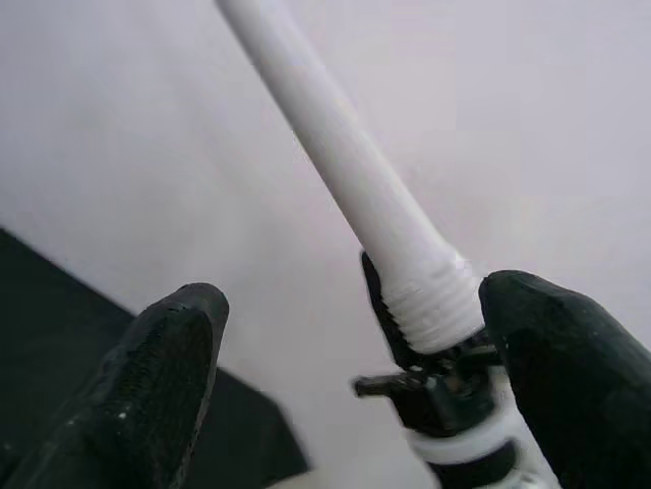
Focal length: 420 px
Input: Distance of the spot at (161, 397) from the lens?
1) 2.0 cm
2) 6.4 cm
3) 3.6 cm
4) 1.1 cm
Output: 2
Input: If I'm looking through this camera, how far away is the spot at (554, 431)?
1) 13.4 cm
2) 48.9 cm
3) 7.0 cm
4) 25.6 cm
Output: 3
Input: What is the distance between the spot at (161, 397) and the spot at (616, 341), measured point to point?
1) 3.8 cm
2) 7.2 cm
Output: 2
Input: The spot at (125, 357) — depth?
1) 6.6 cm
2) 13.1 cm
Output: 1
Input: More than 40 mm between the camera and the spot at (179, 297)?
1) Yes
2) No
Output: 1
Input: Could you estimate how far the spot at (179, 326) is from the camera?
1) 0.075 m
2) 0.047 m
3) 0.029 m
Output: 1
